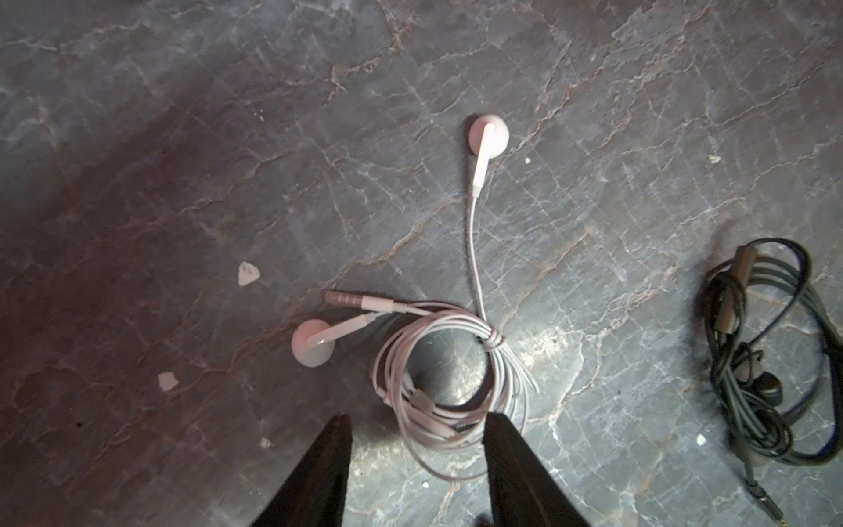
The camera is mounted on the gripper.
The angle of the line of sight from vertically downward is 7 deg.
